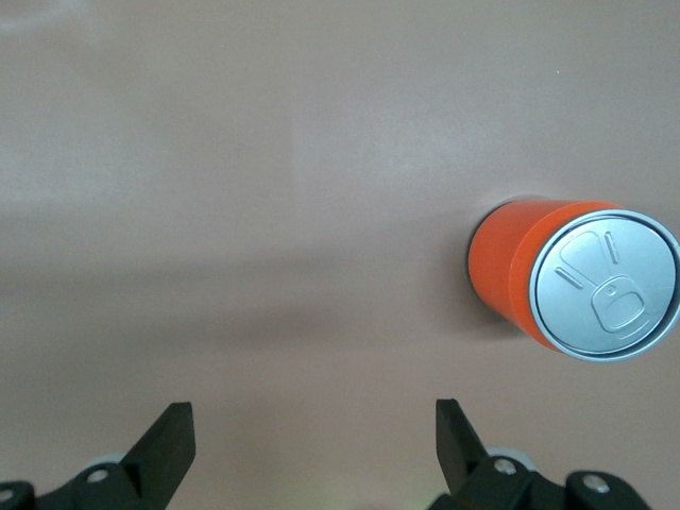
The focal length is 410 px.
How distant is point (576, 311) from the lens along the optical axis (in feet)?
1.44

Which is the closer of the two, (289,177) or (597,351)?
(597,351)

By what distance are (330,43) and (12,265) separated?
61.3 centimetres

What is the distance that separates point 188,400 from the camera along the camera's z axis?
0.69 metres

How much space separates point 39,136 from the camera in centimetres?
62.4

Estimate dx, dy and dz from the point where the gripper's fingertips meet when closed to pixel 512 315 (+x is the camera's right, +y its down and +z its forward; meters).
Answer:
(0.216, 0.011, 0.330)

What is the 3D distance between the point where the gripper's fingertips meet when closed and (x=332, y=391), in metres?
0.54

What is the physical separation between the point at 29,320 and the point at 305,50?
620 millimetres

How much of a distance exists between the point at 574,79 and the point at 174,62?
23.09 inches

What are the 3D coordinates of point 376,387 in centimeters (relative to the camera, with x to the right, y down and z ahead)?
(5.6, 21.4, 67.4)

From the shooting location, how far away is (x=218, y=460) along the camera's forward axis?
2.304ft

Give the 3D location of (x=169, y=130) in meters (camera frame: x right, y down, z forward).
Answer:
(-0.262, -0.191, 0.618)

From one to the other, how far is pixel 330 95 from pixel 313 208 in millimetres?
169

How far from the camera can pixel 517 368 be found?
0.66 metres

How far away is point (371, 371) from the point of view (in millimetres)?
670

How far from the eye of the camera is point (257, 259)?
0.65m

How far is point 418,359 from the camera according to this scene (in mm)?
666

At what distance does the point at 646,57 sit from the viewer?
1.926 feet

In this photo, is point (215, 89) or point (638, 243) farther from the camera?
point (215, 89)

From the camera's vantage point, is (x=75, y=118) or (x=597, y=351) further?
(x=75, y=118)

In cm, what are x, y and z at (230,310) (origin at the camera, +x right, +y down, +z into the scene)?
(-18.1, 8.7, 66.0)

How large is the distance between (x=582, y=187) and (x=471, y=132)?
0.19 metres

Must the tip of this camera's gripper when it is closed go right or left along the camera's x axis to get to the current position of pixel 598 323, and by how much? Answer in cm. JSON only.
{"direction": "right", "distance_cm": 28.7}

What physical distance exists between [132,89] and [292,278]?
372 millimetres

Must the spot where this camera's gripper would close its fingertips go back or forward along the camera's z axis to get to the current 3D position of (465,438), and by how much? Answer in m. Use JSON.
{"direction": "back", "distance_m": 0.044}
